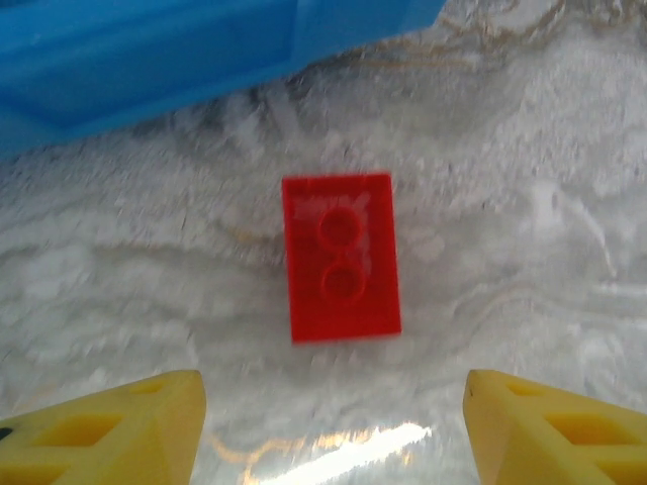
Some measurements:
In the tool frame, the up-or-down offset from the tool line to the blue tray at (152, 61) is 7 centimetres up.
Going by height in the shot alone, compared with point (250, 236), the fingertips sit lower.
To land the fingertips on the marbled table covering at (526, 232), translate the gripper 7 centimetres right, 1 centimetre up and 6 centimetres forward.
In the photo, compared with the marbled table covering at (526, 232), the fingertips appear lower.
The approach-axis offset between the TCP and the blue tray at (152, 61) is 3 centimetres.
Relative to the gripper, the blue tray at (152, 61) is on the left.
